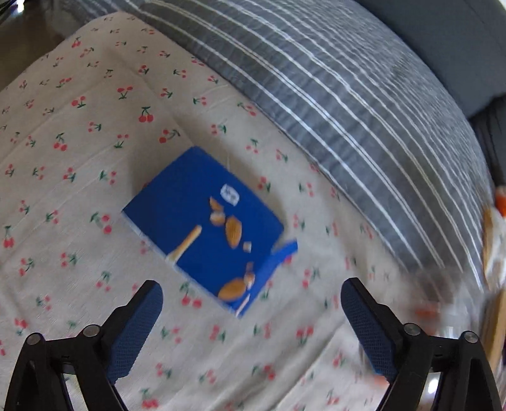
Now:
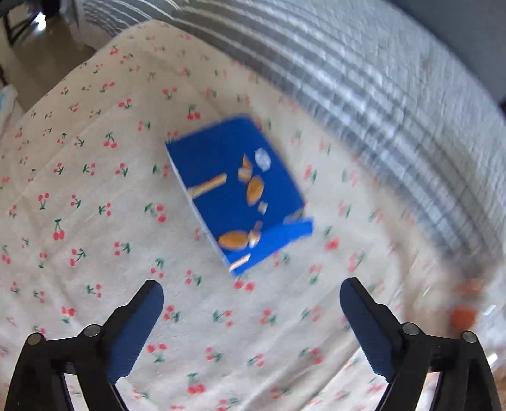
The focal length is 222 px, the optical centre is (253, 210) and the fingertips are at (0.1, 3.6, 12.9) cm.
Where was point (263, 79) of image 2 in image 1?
[224, 80]
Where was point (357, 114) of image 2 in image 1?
[320, 122]
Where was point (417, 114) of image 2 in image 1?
[385, 124]
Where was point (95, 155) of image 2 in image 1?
[45, 157]
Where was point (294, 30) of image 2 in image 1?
[263, 31]
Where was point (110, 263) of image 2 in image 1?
[58, 274]
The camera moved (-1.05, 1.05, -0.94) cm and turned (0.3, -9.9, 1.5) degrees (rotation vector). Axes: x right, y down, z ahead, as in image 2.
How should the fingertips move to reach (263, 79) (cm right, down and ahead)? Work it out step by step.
Match in image 1: (224, 80)
Lens distortion: too large to triangulate
Depth ~ 21.8 cm
Right of the camera ~ 1.1 cm
Down from the camera ~ -14.7 cm
Offset = (right, down, depth) - fingertips = (1.1, -14.7, 21.8) - (0.1, 3.6, 12.9) = (1.0, -18.3, 8.9) cm
Between the fingers? no
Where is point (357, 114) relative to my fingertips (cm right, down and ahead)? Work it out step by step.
Match in image 1: (320, 122)
Lens distortion: too large to triangulate
Depth ~ 19.7 cm
Right of the camera ~ 10.7 cm
Down from the camera ~ -10.0 cm
Offset = (right, down, depth) - fingertips = (10.7, -10.0, 19.7) - (0.1, 3.6, 12.9) = (10.6, -13.6, 6.8) cm
Between the fingers? no
